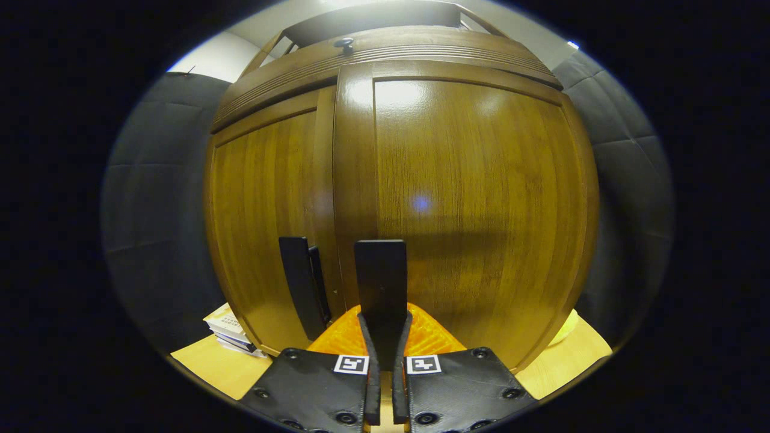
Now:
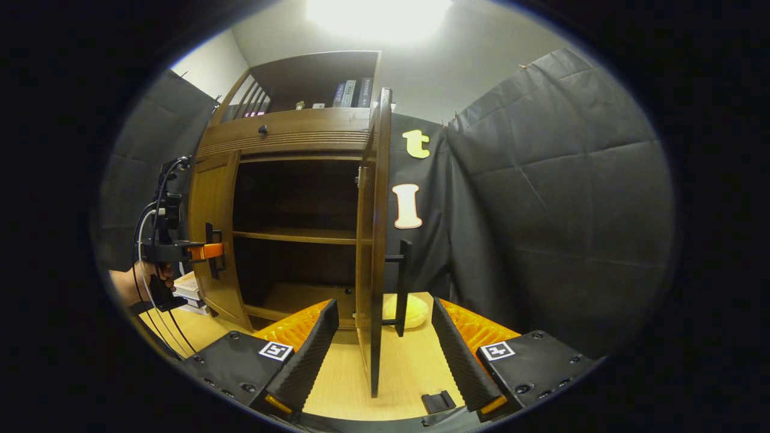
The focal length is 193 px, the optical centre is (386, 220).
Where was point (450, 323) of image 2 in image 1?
on the gripper
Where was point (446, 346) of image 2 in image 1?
on the gripper
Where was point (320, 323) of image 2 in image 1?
on the gripper
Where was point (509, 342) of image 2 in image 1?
on the gripper
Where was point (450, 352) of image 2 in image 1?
on the gripper
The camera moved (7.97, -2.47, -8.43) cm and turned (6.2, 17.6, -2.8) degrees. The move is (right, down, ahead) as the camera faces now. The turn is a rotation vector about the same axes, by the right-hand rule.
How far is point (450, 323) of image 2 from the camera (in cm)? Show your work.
Same point in image 1: it moves with the camera, so can't triangulate
Depth: about 10.2 cm
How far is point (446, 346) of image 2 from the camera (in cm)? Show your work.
Same point in image 1: it moves with the camera, so can't triangulate
Depth: about 9.7 cm
